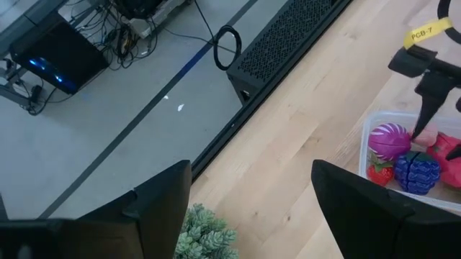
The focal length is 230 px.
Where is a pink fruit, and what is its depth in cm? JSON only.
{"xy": [390, 144], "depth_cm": 32.3}
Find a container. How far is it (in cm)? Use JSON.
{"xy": [447, 194], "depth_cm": 31.0}
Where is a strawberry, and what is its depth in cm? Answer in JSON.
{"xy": [379, 171], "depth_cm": 32.6}
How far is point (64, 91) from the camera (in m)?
2.095
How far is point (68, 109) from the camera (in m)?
2.055
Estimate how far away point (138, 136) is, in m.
1.680
